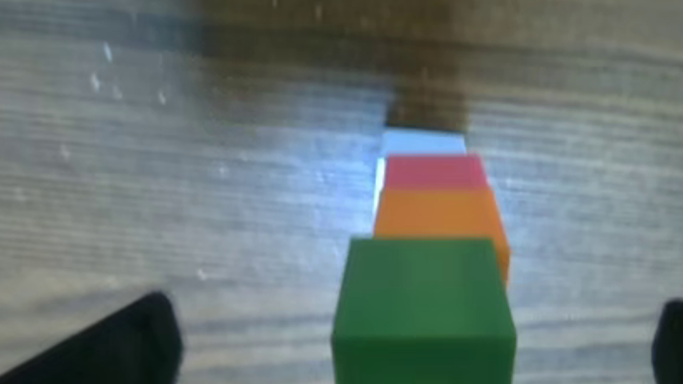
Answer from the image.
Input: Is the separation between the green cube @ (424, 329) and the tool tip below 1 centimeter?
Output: No.
